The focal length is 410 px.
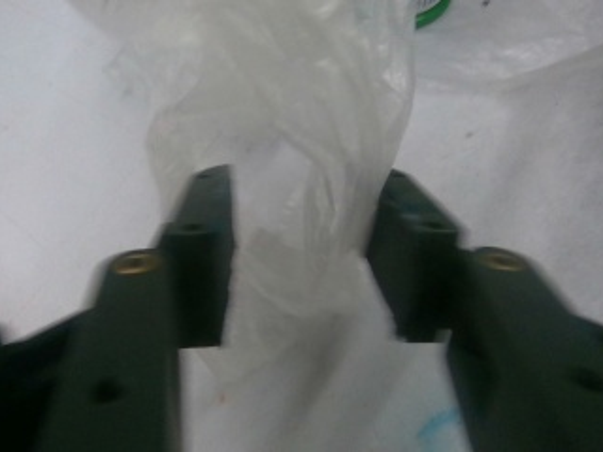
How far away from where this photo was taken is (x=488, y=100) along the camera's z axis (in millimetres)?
149

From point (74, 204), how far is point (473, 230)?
0.148 metres

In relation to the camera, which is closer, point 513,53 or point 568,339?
point 568,339

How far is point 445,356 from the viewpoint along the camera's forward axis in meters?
0.083

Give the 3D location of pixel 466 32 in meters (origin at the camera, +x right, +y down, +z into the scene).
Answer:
(0.064, -0.076, 0.164)

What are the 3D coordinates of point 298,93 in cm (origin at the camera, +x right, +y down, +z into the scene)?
(-0.1, -5.2, 16.1)

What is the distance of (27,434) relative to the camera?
59mm

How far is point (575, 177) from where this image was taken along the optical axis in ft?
0.435

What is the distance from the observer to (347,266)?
12.4 cm

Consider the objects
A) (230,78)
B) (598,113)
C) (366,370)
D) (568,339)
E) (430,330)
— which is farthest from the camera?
(230,78)

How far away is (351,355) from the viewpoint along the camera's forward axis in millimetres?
121

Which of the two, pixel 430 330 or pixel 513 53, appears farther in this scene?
pixel 513 53

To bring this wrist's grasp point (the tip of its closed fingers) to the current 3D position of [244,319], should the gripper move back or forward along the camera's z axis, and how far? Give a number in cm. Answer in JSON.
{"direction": "forward", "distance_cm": 2.2}

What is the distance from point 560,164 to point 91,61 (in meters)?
0.205

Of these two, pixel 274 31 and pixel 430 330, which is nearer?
pixel 430 330

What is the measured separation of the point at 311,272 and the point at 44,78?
0.173 m

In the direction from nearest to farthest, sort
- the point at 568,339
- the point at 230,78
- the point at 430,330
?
1. the point at 568,339
2. the point at 430,330
3. the point at 230,78

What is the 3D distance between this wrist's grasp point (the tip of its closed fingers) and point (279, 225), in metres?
0.028

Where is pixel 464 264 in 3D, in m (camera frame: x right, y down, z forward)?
(0.030, 0.007, 0.078)

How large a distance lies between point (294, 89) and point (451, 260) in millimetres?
106

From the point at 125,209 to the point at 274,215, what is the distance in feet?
0.201

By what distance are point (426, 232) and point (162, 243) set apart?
5.2cm

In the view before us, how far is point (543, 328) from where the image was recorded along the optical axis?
0.206 feet

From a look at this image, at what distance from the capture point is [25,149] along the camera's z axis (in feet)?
0.580

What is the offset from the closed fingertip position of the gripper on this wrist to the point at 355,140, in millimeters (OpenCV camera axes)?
(21, -25, 36)

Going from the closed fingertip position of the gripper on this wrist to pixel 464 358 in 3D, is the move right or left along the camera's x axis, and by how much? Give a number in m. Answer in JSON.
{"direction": "right", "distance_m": 0.031}

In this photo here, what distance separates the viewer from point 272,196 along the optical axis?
0.142 metres
